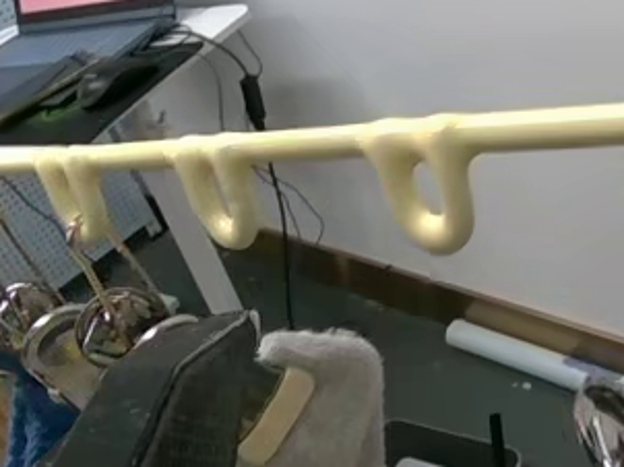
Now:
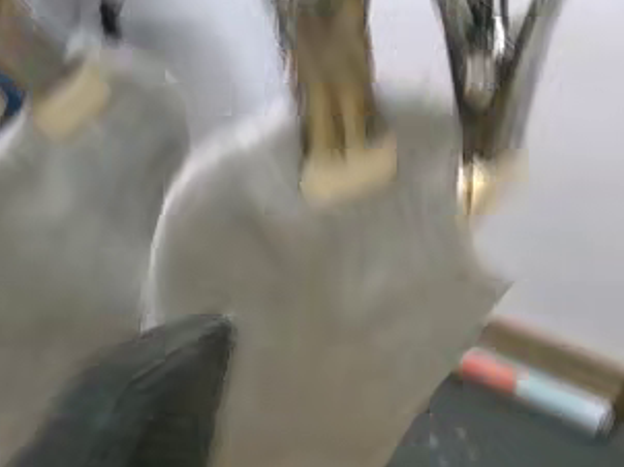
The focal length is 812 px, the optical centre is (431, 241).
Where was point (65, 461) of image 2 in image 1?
on the gripper
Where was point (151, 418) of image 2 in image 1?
on the gripper
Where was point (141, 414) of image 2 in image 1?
on the gripper
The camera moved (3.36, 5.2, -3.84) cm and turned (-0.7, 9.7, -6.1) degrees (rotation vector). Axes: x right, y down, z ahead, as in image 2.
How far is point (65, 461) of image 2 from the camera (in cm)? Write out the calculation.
Same point in image 1: it moves with the camera, so can't triangulate
Depth ≈ 6.8 cm
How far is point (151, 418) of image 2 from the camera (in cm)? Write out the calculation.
Same point in image 1: it moves with the camera, so can't triangulate
Depth ≈ 7.5 cm
